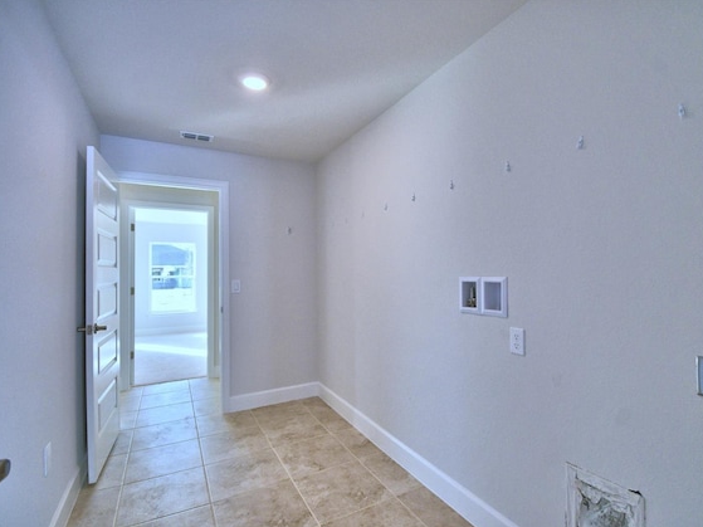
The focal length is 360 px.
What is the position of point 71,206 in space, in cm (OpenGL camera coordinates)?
(-165, 33, -221)

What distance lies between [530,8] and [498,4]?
136 millimetres

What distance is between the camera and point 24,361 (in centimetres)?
154

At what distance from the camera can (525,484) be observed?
5.17 feet

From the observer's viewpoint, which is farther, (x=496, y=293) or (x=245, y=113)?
(x=245, y=113)

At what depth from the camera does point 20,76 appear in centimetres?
150

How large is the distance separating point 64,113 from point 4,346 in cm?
138

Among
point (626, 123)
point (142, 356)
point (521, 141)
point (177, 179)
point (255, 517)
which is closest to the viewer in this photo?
point (626, 123)

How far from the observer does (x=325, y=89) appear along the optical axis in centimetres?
232

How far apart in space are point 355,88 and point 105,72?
4.80ft

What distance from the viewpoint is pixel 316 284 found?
3926mm

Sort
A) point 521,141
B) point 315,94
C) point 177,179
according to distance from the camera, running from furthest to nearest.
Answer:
point 177,179, point 315,94, point 521,141

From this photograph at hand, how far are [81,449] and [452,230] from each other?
266cm

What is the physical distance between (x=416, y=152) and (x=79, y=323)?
240cm

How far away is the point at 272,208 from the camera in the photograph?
3736 mm

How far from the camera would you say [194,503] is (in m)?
2.14

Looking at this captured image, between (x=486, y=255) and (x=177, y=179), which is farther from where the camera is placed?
(x=177, y=179)

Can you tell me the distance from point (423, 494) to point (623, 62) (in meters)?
2.33

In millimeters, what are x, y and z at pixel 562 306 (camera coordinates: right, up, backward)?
(858, -173, -1413)

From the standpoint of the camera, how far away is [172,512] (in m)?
2.07

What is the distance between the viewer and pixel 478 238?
5.98ft

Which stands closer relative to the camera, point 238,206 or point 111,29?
point 111,29

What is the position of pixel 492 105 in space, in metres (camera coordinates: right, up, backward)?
(0.70, 0.78, -1.73)
